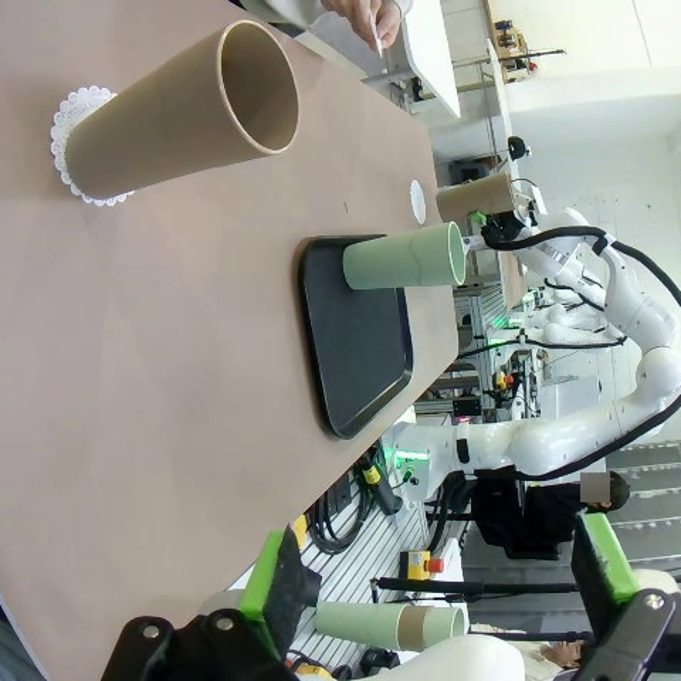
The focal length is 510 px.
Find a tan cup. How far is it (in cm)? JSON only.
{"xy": [217, 107], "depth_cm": 23.6}
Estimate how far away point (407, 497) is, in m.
1.198
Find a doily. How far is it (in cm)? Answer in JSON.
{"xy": [82, 102], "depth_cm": 29.5}
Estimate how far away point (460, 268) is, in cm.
71.4
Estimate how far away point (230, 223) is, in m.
0.476
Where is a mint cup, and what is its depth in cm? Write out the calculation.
Location: (426, 256)
Edges: (343, 258), (464, 254)
Size in pixels = √((464 - 343)² + (258 - 254)²) = 121 px
True size ≈ 17.0 cm
Depth = focal length × true size / size in pixels = 510 × 17.0 / 121 = 71.7 cm
